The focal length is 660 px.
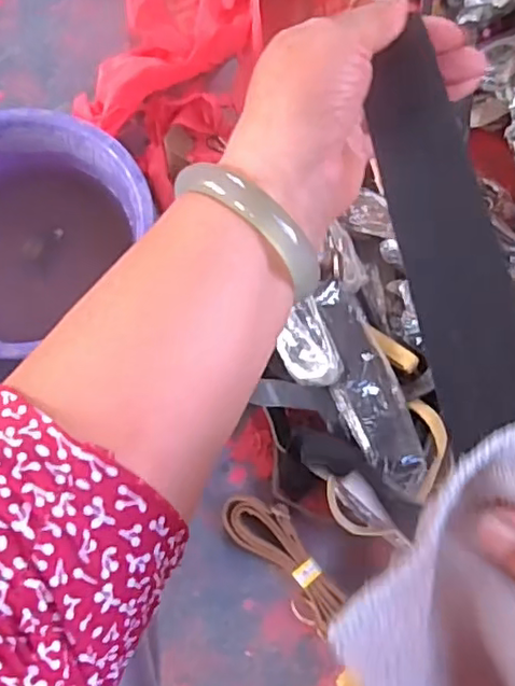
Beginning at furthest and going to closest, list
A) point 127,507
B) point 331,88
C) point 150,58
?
point 150,58 → point 331,88 → point 127,507

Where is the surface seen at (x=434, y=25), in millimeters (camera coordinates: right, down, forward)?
(81, -146, 310)

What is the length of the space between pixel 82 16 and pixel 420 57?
829 millimetres

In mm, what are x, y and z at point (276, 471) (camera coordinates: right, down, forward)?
(21, 147, 757)

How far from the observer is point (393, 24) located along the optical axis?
30.1cm

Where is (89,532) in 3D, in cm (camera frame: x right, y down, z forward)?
(-5.9, 6.7, 23.1)

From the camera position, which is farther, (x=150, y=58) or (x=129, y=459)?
(x=150, y=58)

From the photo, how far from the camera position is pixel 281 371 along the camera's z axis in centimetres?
71.4

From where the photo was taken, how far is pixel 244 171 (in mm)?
269

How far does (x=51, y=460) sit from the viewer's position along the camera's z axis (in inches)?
9.19

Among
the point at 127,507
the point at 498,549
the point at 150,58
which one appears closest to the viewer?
the point at 498,549

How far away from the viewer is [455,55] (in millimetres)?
313

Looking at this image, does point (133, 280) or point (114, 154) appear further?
point (114, 154)

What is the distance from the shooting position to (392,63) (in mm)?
303

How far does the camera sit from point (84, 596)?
0.23 meters

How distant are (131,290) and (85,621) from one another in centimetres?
12.3

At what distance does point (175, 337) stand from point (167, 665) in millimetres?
589

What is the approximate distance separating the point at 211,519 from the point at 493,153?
58.5 centimetres

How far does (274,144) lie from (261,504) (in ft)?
1.78

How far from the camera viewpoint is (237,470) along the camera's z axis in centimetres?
77.7

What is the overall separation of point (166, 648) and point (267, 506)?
0.19 m

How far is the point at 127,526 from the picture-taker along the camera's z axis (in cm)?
24.1
